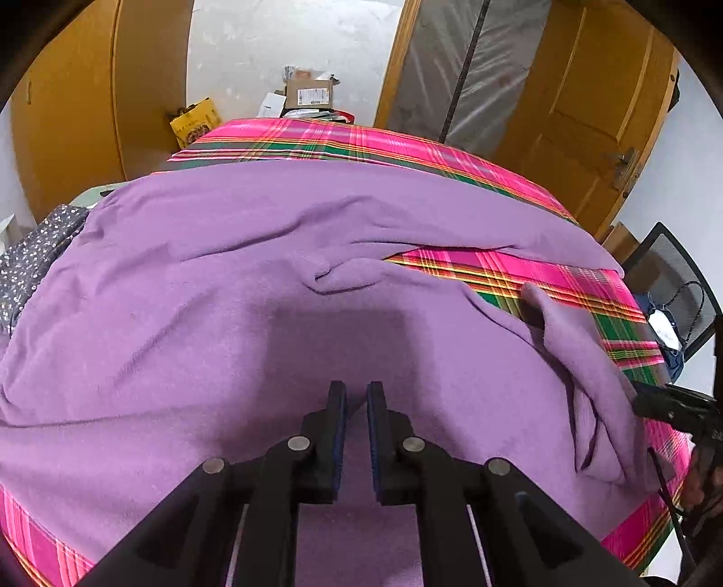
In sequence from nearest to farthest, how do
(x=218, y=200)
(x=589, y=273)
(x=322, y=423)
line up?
(x=322, y=423) < (x=218, y=200) < (x=589, y=273)

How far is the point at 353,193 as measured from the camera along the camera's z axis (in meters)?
0.220

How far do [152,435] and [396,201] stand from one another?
251 mm

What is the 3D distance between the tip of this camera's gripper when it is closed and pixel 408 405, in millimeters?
28

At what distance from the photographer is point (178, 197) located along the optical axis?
0.658 ft

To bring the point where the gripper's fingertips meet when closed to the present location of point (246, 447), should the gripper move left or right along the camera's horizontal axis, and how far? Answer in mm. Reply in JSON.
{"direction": "left", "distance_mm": 49}

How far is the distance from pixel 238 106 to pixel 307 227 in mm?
1311

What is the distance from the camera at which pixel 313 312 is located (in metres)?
0.154

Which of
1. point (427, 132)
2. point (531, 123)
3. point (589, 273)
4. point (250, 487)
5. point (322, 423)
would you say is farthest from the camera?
point (427, 132)

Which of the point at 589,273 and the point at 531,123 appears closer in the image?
the point at 589,273

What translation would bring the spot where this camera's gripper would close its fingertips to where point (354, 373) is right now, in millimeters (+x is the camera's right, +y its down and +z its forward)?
(-2, -6, 9)

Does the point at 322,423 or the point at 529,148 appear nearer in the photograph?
the point at 322,423

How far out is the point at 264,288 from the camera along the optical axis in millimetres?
149

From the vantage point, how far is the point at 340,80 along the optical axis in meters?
0.905

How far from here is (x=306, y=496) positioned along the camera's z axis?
6.5 cm

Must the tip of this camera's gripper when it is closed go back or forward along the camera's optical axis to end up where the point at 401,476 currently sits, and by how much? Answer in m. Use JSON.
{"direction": "back", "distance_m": 0.061}

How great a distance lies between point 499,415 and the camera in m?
0.138

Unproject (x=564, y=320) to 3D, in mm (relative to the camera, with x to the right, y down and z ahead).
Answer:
(154, 3, 166)

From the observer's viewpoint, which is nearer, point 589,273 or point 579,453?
point 579,453

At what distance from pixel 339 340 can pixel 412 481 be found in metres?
0.092

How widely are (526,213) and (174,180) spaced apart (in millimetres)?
449

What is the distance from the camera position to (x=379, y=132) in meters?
0.453

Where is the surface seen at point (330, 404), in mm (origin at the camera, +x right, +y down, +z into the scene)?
(-11, 34, 102)

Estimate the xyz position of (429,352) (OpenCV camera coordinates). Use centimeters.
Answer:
(4.1, 2.1, 15.6)

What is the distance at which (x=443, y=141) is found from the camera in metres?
1.397

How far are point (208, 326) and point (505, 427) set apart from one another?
0.568ft

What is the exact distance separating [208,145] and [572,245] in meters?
0.565
